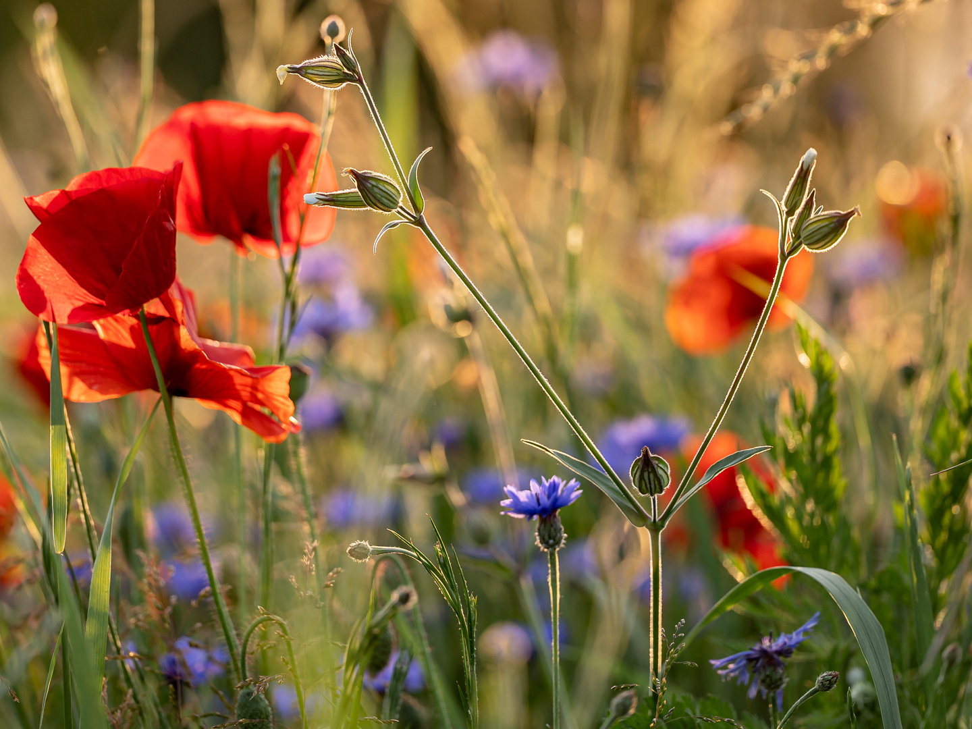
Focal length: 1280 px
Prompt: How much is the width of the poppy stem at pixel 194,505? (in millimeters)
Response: 2 mm.

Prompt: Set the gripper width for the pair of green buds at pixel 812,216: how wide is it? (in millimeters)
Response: 22 mm.

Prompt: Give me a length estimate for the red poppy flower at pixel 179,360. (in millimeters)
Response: 69 mm.

